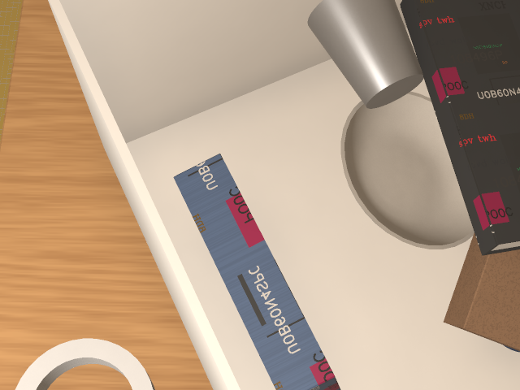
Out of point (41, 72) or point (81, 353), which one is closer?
point (81, 353)

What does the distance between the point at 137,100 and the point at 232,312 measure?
0.185m

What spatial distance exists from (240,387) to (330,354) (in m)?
0.073

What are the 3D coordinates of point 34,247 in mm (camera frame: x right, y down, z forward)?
(-184, 43, 645)

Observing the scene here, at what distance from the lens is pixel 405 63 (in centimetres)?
54.9

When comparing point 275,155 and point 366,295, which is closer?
point 366,295

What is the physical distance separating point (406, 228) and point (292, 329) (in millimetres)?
124

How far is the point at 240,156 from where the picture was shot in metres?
0.676

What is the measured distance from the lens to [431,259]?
25.24 inches

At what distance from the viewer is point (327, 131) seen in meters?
0.687

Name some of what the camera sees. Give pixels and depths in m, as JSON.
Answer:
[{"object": "cup", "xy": [368, 47], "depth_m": 0.549}]

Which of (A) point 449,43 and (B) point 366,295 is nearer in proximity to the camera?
(A) point 449,43

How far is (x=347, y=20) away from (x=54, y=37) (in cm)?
30.5

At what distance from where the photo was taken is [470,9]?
0.564 m

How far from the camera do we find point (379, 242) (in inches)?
25.45

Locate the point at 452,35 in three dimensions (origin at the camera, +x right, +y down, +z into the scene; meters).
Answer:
(0.134, -0.112, 0.553)

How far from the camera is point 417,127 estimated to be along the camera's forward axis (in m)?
0.619

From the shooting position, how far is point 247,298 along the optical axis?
528 millimetres
